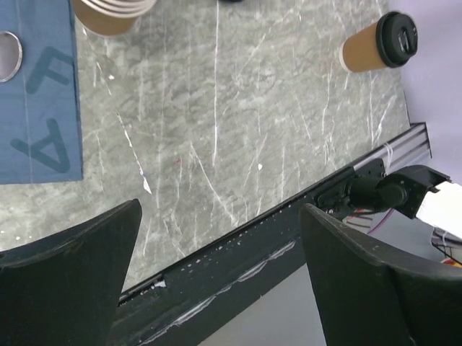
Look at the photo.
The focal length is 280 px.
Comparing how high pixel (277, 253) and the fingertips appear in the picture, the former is lower.
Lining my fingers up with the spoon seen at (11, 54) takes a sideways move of 21.6 cm to the left.
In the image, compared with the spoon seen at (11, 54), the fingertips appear lower.
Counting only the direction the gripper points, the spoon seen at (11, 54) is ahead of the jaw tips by 18.8 cm.
